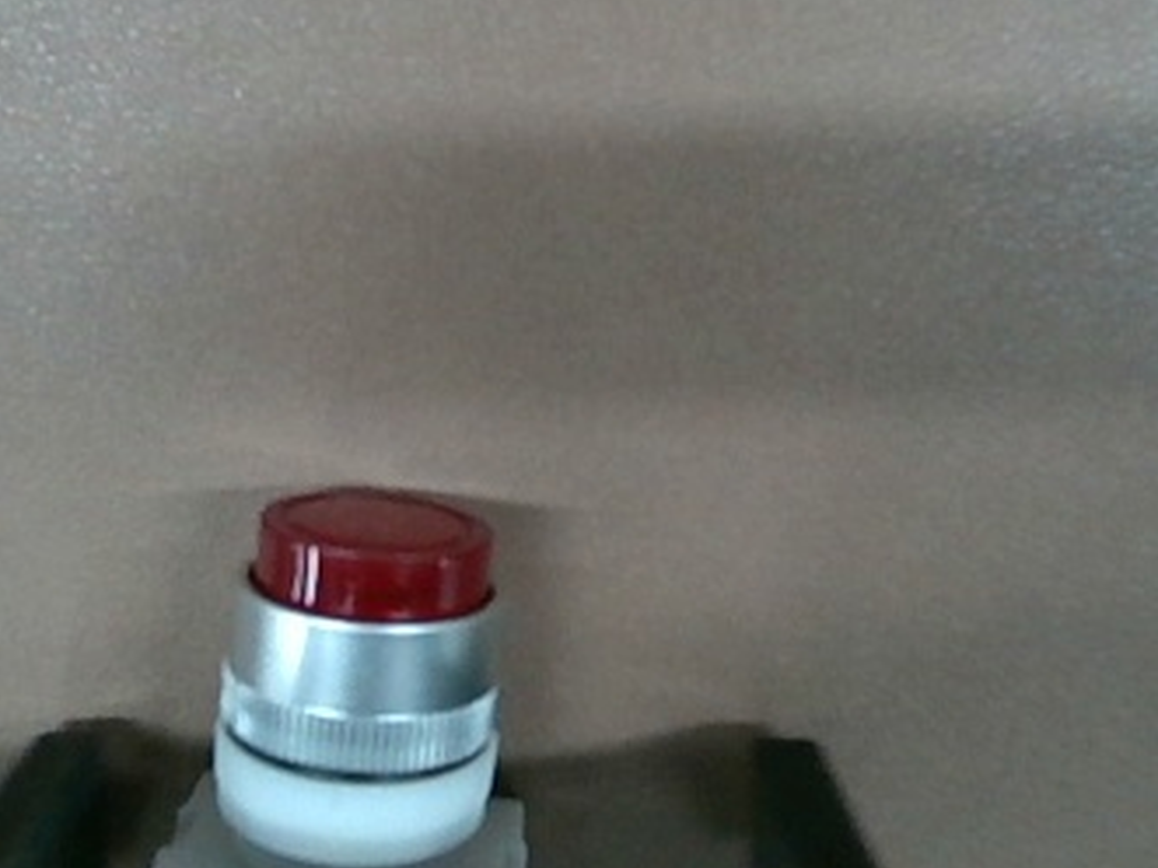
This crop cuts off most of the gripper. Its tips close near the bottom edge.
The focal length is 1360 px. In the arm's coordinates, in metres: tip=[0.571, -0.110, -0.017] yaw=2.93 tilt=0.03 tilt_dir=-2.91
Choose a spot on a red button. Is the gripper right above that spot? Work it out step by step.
Red button: pixel (376, 677)
Spot straight below the gripper: (426, 835)
Offset right in the image ≈ -0.003 m
Offset up in the image ≈ 0.032 m
Image right, in the arm's axes = (cos(yaw), sin(yaw)) = (cos(2.93), sin(2.93)) = (-0.978, 0.210)
Image up, in the arm's axes = (-sin(yaw), cos(yaw)) = (-0.210, -0.978)
Move = offset right × image right + offset up × image up = -0.003 × (-0.978, 0.210) + 0.032 × (-0.210, -0.978) = (-0.004, -0.032) m
New position = tip + move = (0.571, -0.110) + (-0.004, -0.032) = (0.567, -0.142) m
Length of the move = √((-0.004)² + (-0.032)²) = 0.032 m
Lined up (within 0.02 m)? 0.032 ≥ 0.02, so no
